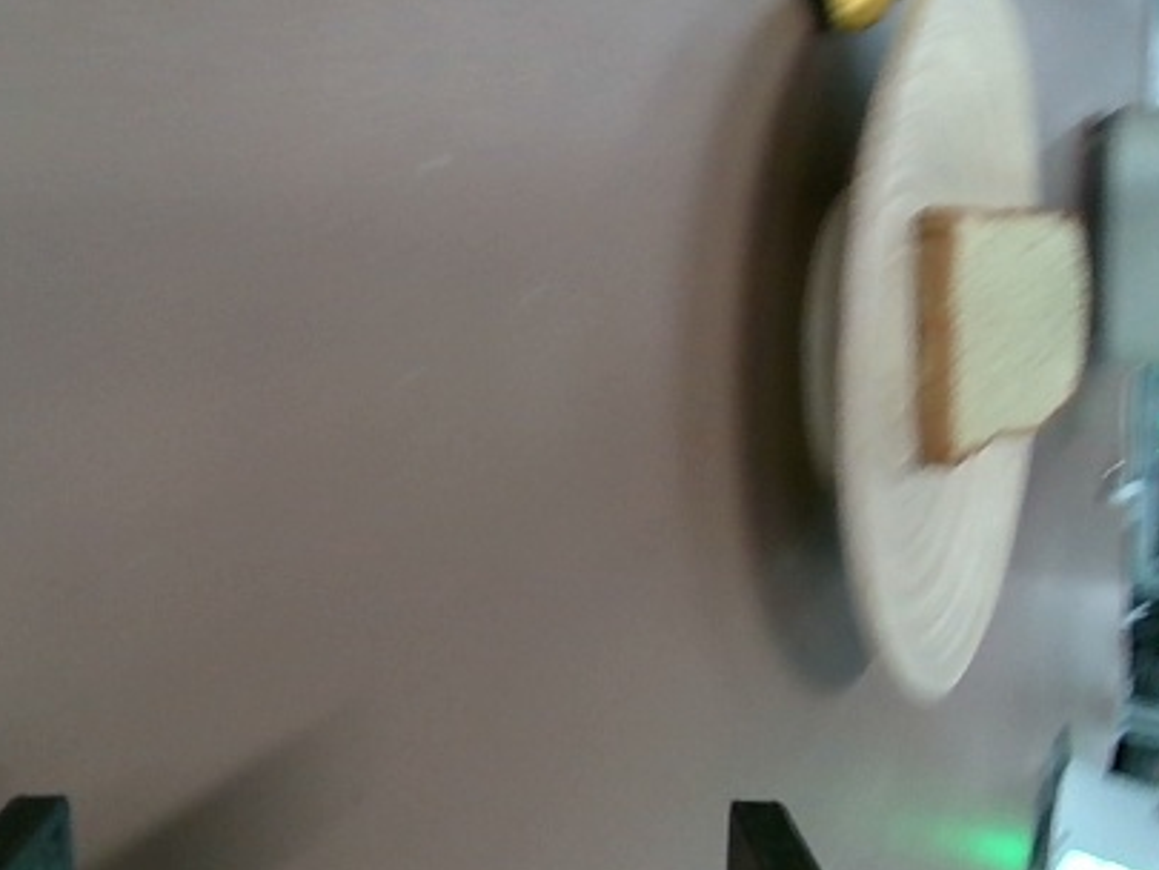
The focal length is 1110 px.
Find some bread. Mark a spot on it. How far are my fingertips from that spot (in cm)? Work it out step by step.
Where the fingertips would meet: pixel (405, 821), depth ≈ 16.4 cm
Bread: pixel (1003, 273), depth ≈ 43.8 cm
Forward = object depth - fingertip depth = 43.8 - 16.4 = 27.4 cm
Right of the fingertips ≈ 22.0 cm
Down from the fingertips ≈ -11.3 cm
Distance = sqrt(forward^2 + right^2 + down^2) = sqrt(27.4^2 + 22.0^2 + (-11.3)^2) = 36.9 cm
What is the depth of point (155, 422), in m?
0.177
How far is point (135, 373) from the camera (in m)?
0.173
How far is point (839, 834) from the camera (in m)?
0.498
